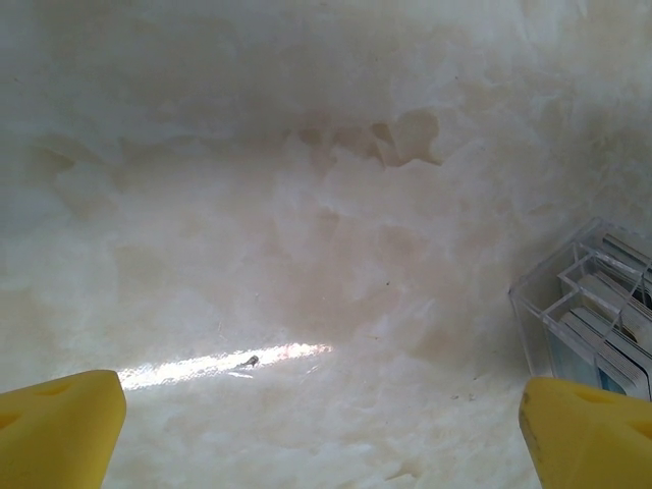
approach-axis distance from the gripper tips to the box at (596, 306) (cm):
11.2
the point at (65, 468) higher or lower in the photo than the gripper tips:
lower
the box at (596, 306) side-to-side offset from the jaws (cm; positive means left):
-15.0
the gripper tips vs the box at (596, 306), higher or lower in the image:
lower
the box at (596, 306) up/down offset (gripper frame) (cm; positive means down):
5.2
